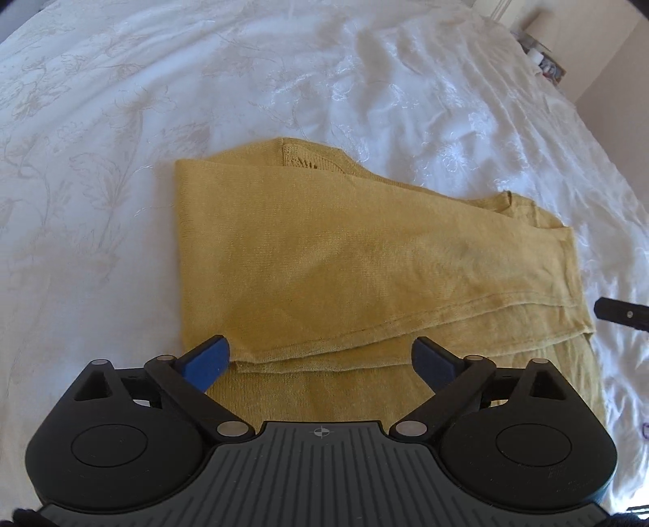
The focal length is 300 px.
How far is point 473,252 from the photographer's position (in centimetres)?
22.8

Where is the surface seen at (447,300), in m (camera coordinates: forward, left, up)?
(0.207, -0.092, -0.022)

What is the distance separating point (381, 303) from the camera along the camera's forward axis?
19.2 centimetres

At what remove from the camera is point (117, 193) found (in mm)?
173

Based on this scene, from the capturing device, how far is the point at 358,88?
11.52 inches

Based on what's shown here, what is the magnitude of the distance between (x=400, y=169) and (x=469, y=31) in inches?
36.39

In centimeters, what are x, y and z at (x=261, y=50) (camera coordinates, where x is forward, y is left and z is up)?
(28.3, 7.1, 26.3)

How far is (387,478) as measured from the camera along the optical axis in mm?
46

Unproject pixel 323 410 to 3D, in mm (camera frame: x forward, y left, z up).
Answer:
(160, -1, -79)

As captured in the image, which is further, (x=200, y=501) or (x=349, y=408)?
(x=349, y=408)

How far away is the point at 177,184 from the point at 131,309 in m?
0.089

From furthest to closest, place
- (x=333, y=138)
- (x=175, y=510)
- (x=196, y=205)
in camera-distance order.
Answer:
(x=333, y=138), (x=196, y=205), (x=175, y=510)

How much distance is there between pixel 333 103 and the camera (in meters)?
0.267

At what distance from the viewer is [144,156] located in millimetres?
190

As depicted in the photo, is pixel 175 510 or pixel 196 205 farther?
pixel 196 205

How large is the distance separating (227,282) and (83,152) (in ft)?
0.565

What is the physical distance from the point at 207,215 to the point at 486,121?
1.359ft

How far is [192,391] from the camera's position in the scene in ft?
0.246

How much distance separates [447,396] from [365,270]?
0.430ft

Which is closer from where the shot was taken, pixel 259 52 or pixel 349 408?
pixel 349 408

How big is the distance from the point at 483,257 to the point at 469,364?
0.548ft

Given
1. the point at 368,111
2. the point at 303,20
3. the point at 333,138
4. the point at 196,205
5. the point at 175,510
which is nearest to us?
the point at 175,510

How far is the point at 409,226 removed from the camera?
0.734ft
